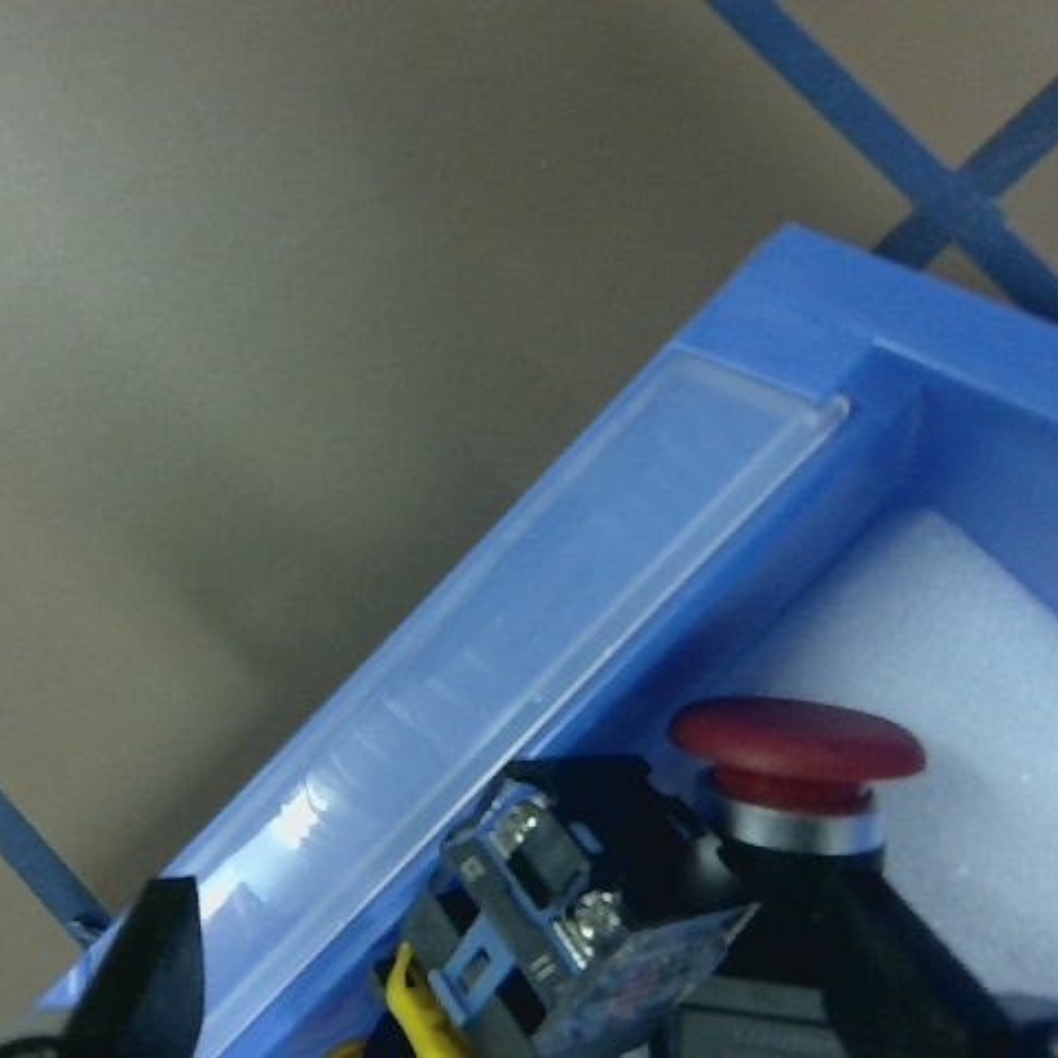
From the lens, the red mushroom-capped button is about 15 centimetres away.
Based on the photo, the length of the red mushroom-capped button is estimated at 4 centimetres.
